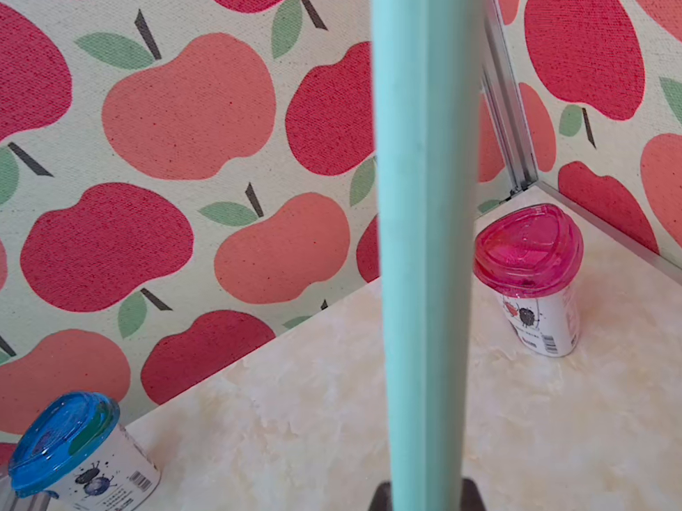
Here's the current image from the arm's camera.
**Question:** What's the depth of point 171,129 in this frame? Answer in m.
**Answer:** 0.575 m

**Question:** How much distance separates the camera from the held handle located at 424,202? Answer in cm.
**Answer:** 5.0 cm

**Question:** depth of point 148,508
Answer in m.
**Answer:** 0.531 m

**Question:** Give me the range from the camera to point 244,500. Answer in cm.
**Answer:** 47.5 cm

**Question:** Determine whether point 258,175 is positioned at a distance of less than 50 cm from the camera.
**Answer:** No

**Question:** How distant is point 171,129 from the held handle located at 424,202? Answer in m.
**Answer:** 0.576 m

